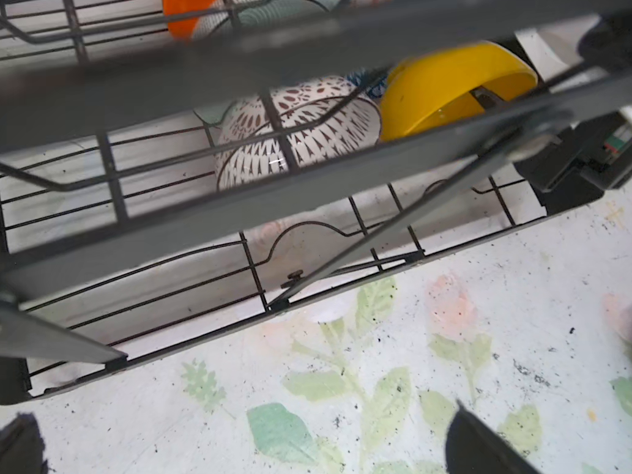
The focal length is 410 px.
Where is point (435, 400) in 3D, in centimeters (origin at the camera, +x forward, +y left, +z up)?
(32.9, -8.3, -11.0)

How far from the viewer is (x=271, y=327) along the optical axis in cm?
30.1

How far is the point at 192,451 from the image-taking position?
10.43 inches

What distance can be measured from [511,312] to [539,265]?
52 mm

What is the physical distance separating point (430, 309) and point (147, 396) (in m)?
0.22

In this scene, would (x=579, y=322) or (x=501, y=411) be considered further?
(x=579, y=322)

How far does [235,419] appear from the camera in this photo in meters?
0.28

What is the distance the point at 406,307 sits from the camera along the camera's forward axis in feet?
1.12

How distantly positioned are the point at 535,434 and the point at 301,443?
179mm

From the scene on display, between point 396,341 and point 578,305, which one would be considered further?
point 578,305

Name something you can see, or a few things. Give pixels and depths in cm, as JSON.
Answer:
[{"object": "table", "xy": [309, 455], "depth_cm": 28.9}]

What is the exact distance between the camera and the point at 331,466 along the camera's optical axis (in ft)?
0.96

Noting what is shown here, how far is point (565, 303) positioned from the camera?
0.39 metres

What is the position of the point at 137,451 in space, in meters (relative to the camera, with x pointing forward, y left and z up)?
(0.254, 0.114, -0.126)

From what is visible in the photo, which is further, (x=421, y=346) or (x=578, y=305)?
(x=578, y=305)

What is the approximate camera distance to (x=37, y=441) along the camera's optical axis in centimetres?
8.6

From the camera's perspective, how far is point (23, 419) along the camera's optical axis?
3.23 inches

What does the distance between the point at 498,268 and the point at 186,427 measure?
0.28 meters
